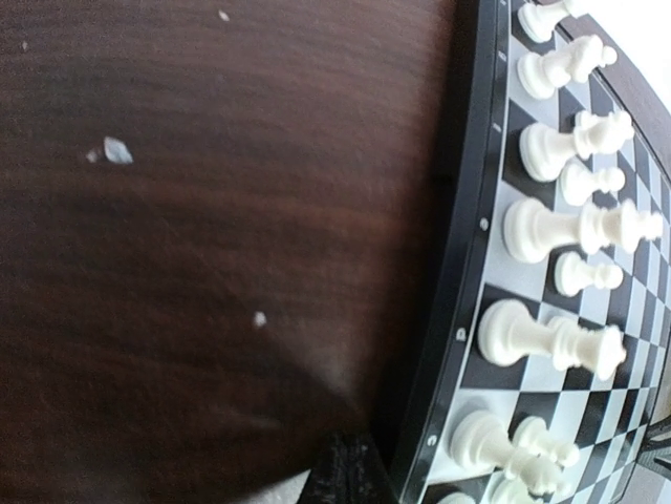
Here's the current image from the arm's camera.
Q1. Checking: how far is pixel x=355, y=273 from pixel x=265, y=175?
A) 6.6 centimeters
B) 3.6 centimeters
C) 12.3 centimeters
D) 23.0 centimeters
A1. B

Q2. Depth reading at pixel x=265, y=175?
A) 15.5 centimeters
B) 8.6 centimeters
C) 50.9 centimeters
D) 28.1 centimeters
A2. B

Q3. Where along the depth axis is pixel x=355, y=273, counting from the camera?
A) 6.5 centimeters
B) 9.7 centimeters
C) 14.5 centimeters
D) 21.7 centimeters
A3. B

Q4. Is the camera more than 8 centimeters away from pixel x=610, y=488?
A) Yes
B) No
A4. A

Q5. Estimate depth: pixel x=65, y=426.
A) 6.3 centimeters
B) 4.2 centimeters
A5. A

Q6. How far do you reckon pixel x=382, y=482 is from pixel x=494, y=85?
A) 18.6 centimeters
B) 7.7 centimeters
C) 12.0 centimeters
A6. C

